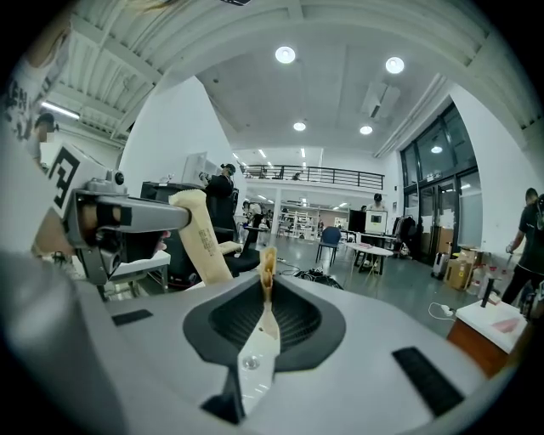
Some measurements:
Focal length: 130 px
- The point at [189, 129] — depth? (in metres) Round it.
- 2.08 metres
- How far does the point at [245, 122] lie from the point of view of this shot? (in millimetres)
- 5914 millimetres
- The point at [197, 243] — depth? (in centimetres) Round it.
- 15 centimetres
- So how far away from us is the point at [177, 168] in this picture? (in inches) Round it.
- 82 inches
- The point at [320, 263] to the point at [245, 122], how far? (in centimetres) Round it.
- 719 centimetres
